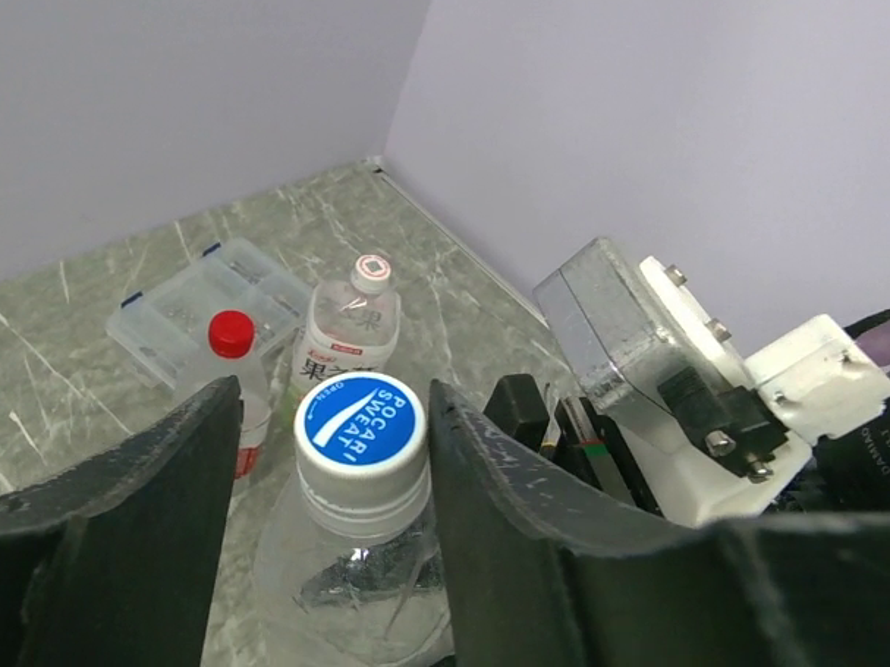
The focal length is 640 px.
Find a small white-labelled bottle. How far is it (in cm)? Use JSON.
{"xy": [346, 343], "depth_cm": 53.4}
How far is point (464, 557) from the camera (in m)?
0.093
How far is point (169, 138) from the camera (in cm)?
71.6
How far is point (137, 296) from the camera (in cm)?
66.8
